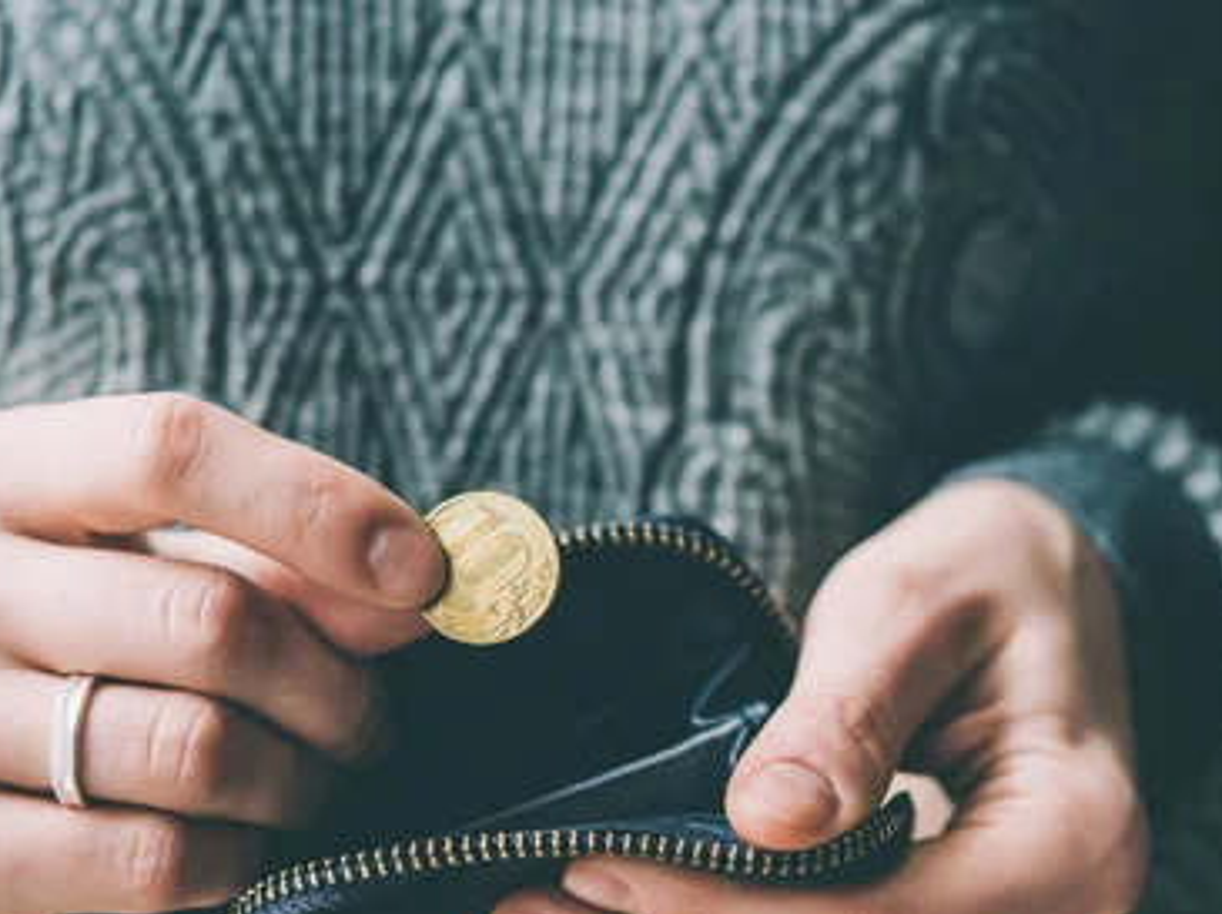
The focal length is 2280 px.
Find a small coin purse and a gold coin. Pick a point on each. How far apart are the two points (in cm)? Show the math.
Small coin purse: at (473, 828), depth ≈ 32.9 cm
Gold coin: at (493, 567), depth ≈ 32.2 cm
Gap in the image plane ≈ 3.8 cm
Depth gap = 32.9 - 32.2 = 0.7 cm
Total distance = sqrt(gap in the image plane^2 + depth gap^2) = sqrt(3.8^2 + 0.7^2) = 3.9 cm
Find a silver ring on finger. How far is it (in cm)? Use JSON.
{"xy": [71, 741], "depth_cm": 31.8}
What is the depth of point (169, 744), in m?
0.314
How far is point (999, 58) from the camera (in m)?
0.417
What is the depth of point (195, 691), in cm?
31.6
